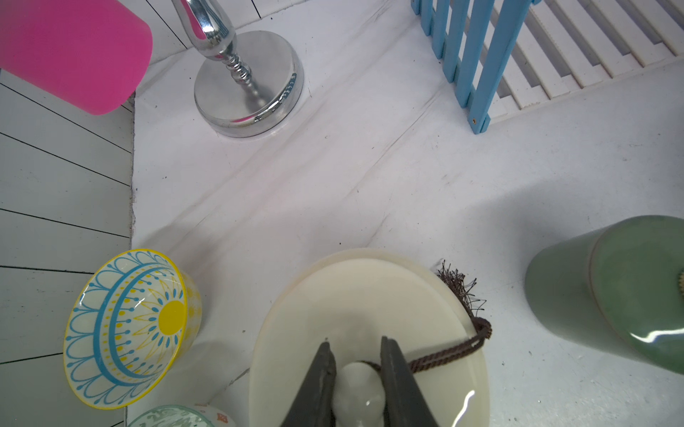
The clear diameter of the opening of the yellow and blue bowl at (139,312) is 11 centimetres.
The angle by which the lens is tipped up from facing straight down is 20 deg.
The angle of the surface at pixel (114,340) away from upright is 26 deg.
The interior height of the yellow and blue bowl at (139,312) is 5 centimetres.
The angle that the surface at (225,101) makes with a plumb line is 88 deg.
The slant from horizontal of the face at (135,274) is 64 deg.
